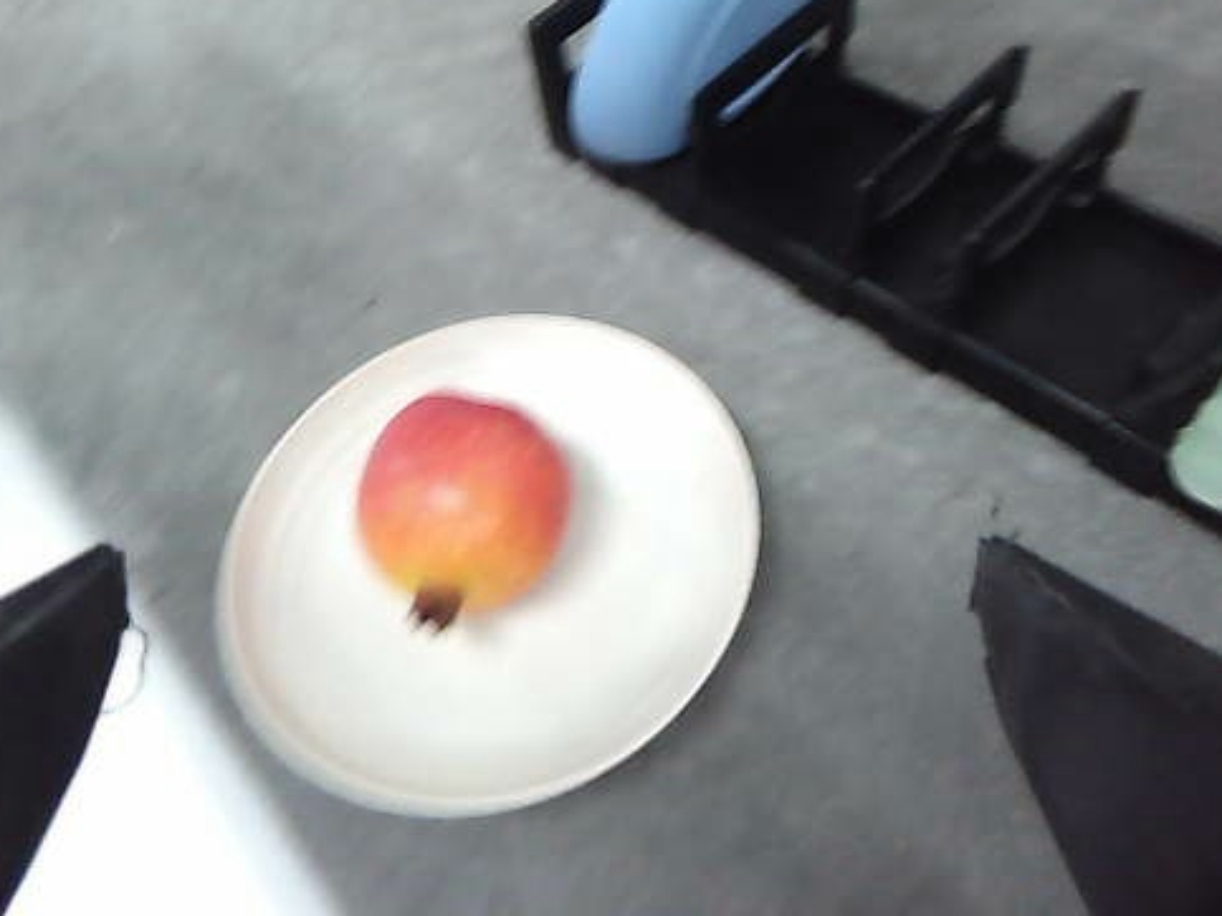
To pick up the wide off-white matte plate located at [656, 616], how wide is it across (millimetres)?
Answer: Approximately 208 millimetres
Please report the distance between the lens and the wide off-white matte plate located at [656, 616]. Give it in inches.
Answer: Approximately 16.4 inches
